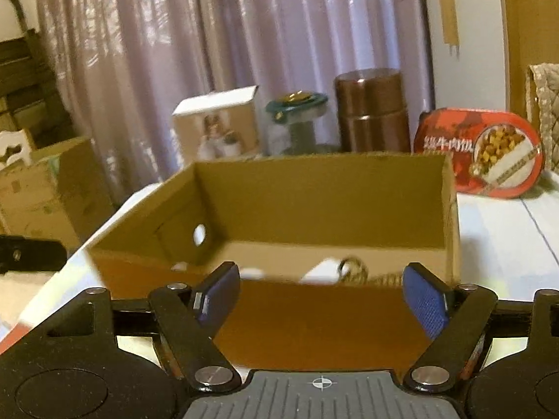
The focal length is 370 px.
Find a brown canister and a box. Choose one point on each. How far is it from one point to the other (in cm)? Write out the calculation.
Brown canister: at (370, 98), depth ≈ 52.4 cm
Box: at (214, 125), depth ≈ 54.8 cm
Gap across the image ≈ 23.8 cm
Depth gap = 54.8 - 52.4 = 2.4 cm
Total distance = √(gap across the image² + depth gap²) = √(23.8² + 2.4²) = 23.9 cm
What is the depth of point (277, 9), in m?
1.36
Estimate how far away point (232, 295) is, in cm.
11.7
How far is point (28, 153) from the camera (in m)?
1.20
